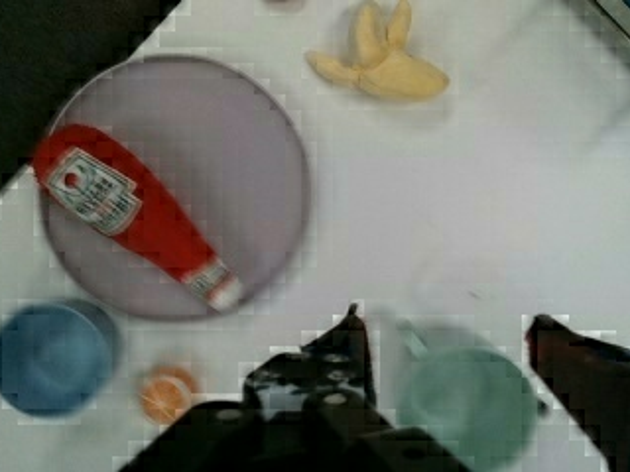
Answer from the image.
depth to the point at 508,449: 23 inches
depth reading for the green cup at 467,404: 23 inches
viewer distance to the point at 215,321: 24 inches
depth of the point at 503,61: 24 inches
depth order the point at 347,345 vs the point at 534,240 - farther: the point at 534,240
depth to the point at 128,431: 23 inches
